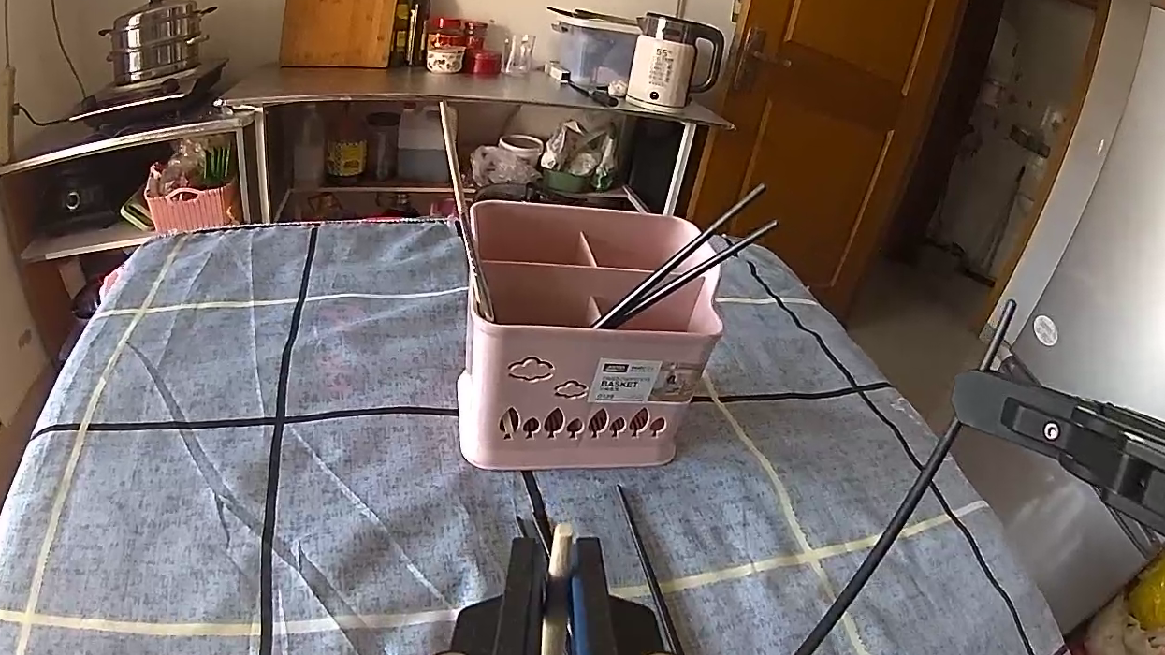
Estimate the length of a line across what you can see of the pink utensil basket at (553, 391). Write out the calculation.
Real size ≈ 17.1 cm
Edge pixels: (582, 467), (600, 209)
Size in pixels = √((600 − 582)² + (467 − 209)²) = 259 px
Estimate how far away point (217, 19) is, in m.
1.104
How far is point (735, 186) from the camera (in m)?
1.510
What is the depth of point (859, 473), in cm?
40.8
